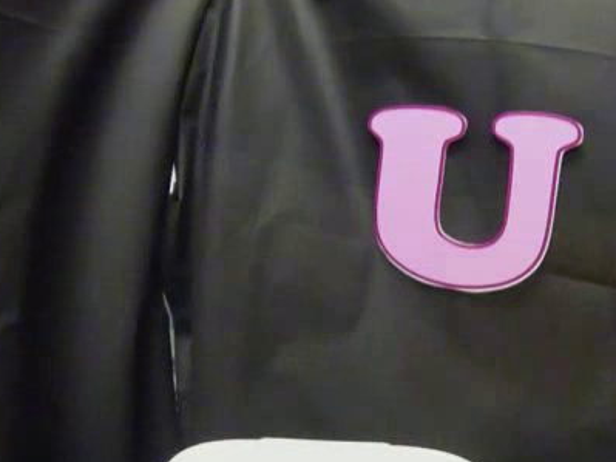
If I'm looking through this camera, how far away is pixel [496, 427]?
60.6 centimetres
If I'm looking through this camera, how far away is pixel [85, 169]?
60.6 centimetres
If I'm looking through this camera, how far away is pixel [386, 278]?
68.1 centimetres
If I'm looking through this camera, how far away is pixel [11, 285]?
48.7 centimetres
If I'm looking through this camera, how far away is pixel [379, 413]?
65.4 centimetres
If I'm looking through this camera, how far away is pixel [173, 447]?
76.4 centimetres
